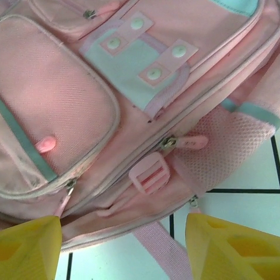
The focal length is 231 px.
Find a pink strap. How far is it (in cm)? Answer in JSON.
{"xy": [161, 251], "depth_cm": 21.2}
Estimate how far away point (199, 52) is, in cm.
20.8
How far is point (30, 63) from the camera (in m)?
0.251
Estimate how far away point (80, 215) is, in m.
0.204
